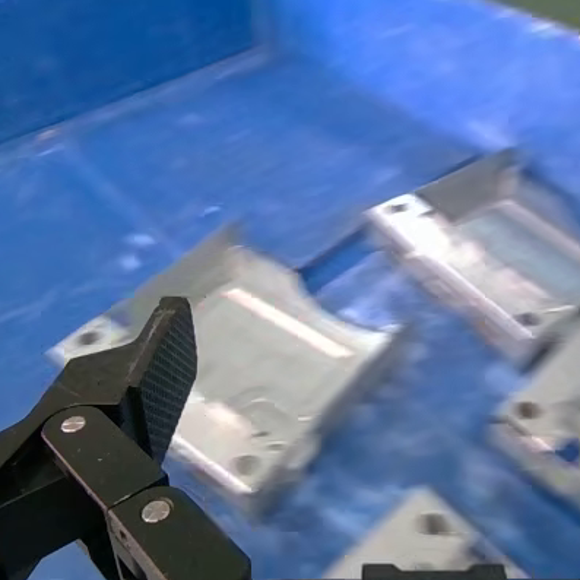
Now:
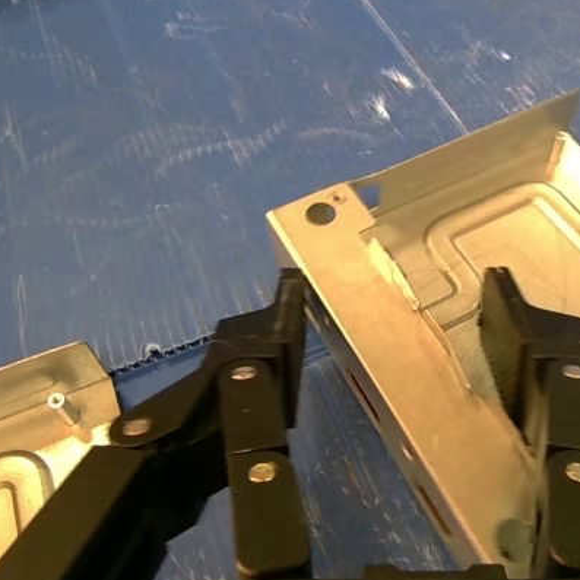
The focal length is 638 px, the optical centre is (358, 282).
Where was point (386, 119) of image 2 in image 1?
[134, 269]
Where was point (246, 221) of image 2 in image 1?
[39, 360]
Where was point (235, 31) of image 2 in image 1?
[10, 231]
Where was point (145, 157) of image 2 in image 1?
out of view
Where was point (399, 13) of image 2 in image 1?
[132, 195]
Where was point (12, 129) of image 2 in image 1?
out of view
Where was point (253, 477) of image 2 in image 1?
on the gripper
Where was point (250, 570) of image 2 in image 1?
on the gripper
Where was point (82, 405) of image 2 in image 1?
out of view
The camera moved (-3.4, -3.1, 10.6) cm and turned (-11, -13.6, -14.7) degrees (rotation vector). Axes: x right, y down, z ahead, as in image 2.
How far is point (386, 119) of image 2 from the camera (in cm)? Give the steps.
Same point in image 1: (134, 269)
Lens distortion: small
Corrected for the turn = (134, 269) rotated by (11, 13.6, 14.7) degrees = (314, 112)
Disparity in x = 314 - 386 = -72 px
Pixels from centre = 314 - 358 = -44 px
Depth = (focal length · move right - pixels from centre · move ahead) / disparity = (638 · (-3.4) - (-44) · 10.6) / (-72) = (-2169.2 - (-466.4)) / (-72) = -1702.8 / (-72) = 23.6 cm
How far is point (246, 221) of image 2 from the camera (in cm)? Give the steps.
Same point in image 1: (39, 360)
Lens distortion: small
Corrected for the turn = (39, 360) rotated by (11, 13.6, 14.7) degrees = (215, 178)
Disparity in y = 178 - 221 = -43 px
Pixels from centre = 178 - 282 = -104 px
Depth = (focal length · move down - pixels from centre · move ahead) / disparity = (638 · (-3.1) - (-104) · 10.6) / (-43) = (-1977.8 - (-1102.4)) / (-43) = -875.4 / (-43) = 20.4 cm
